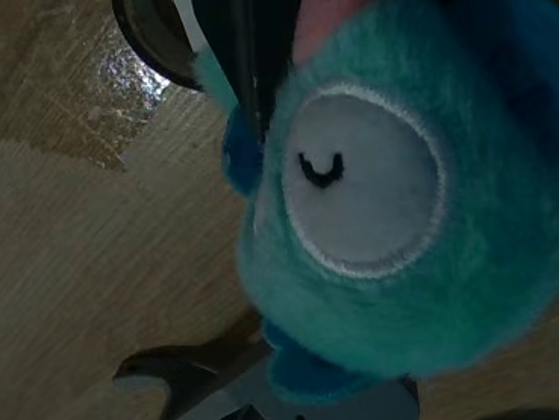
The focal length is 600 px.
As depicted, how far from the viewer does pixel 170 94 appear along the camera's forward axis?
178 millimetres

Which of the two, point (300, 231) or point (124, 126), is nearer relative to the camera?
point (300, 231)

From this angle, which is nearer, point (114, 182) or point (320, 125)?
point (320, 125)

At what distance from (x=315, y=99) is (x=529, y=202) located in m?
0.025

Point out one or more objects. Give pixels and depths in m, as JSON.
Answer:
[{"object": "toy", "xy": [418, 217], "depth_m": 0.061}]

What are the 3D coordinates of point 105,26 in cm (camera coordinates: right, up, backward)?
(-4.8, 5.0, -16.5)

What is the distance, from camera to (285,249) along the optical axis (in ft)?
0.226

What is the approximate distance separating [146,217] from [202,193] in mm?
26

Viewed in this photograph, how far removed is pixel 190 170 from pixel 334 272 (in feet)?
0.455

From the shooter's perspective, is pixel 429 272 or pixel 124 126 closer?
pixel 429 272

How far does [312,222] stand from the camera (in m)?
0.066

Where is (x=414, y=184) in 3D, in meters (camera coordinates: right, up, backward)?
(0.014, 0.003, -0.062)

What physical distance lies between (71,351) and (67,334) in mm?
13

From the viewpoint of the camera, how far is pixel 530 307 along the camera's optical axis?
0.065m

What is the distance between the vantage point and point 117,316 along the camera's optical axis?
25.6 cm

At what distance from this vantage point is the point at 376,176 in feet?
0.203

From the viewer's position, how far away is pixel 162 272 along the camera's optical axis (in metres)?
0.232

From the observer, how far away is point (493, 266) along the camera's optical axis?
6.3 centimetres
